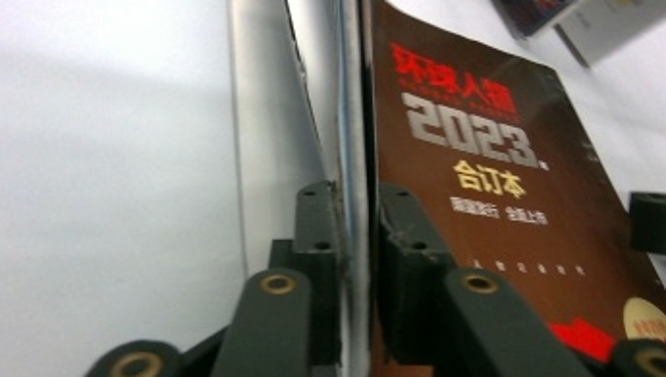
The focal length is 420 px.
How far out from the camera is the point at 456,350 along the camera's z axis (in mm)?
69

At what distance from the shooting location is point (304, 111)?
131 mm

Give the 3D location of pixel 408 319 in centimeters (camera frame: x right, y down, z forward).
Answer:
(1.4, 2.4, 7.8)

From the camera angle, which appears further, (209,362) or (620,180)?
(620,180)

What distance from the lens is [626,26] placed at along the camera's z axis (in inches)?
11.37

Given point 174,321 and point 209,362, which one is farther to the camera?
point 174,321

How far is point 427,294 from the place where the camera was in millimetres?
77

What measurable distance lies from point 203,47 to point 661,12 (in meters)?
0.298

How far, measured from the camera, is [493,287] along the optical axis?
0.070m

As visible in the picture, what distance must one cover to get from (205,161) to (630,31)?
30.9 cm

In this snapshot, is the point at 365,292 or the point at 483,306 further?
the point at 365,292

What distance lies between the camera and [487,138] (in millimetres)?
193

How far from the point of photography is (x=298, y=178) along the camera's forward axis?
4.48 inches

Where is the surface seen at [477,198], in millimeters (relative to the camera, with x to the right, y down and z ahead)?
(57, 4, 168)

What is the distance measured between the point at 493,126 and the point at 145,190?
0.521 ft

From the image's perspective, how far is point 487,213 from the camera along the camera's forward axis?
0.544 feet

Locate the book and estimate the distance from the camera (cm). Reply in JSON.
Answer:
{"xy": [489, 149], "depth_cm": 18.9}

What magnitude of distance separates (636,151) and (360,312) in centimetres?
27.8
